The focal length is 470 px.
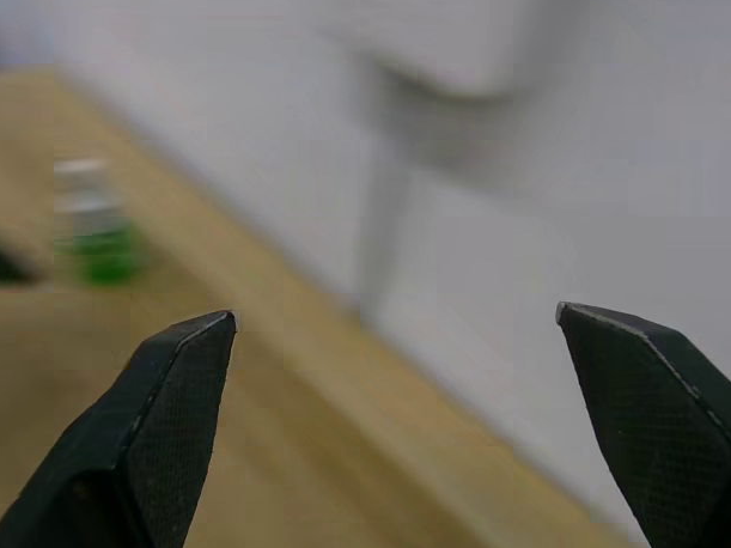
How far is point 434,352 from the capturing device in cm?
34.6

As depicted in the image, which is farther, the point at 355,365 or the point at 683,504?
the point at 355,365

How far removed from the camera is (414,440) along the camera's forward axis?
0.949 feet

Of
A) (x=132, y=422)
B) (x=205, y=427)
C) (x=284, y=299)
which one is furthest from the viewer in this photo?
(x=284, y=299)

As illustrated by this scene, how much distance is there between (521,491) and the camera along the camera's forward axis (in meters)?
0.28

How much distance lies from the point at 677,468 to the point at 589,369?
2.7 centimetres

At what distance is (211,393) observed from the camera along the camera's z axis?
88 mm

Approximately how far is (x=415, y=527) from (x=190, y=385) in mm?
218

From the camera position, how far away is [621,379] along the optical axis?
80 mm

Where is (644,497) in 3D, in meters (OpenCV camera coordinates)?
(0.044, 0.035, 0.073)

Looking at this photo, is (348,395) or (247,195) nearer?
(348,395)

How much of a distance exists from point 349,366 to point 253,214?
0.18m

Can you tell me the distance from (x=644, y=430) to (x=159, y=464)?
0.07 m

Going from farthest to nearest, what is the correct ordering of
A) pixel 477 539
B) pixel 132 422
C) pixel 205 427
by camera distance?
pixel 477 539, pixel 205 427, pixel 132 422

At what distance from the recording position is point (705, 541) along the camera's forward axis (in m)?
0.06

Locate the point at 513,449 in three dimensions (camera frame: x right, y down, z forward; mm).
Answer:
(95, 113, 300)

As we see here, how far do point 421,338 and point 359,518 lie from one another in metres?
0.14

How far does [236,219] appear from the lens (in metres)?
0.41

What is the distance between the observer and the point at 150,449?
0.205 ft

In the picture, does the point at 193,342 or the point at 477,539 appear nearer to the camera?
the point at 193,342

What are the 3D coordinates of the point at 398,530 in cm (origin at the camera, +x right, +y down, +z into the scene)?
(1.8, 13.7, 24.8)

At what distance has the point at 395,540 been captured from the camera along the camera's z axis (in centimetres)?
24.4

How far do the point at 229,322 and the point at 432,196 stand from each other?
0.688 ft
